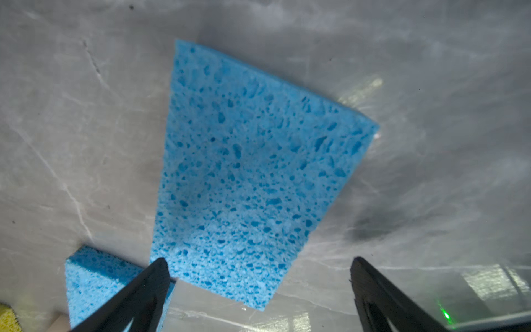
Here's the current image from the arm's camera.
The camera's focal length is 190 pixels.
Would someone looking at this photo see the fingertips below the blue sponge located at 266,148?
Yes.
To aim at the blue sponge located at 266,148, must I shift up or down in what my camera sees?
Head up to aim at the blue sponge located at 266,148.
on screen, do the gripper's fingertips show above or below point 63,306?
In the picture, the gripper's fingertips are above point 63,306.
